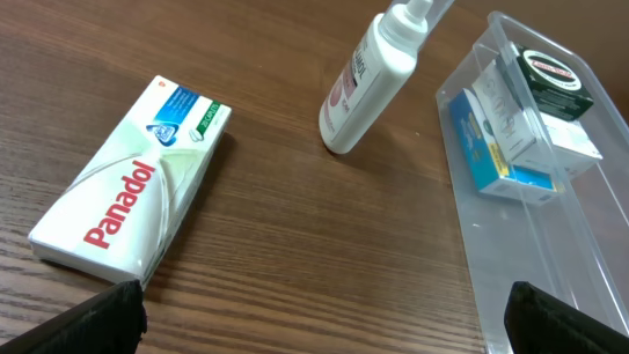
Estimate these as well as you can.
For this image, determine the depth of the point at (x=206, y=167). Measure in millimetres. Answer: 235
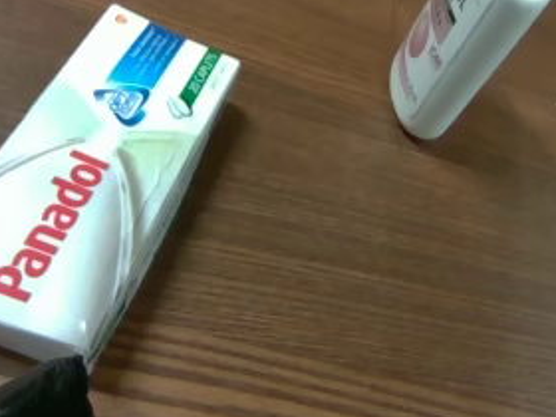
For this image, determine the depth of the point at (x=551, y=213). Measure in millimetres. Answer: 292
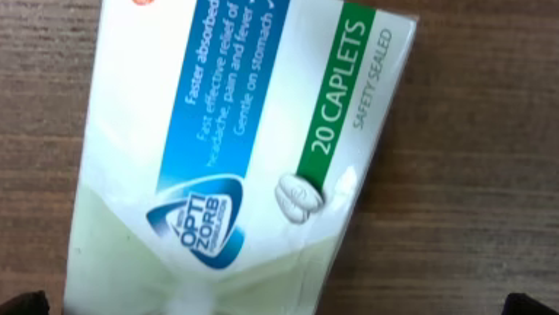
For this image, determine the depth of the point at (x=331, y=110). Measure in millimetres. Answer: 80
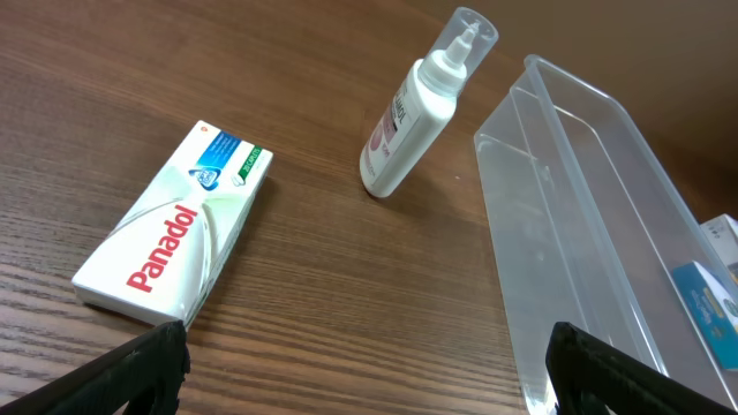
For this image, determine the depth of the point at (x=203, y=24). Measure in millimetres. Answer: 331
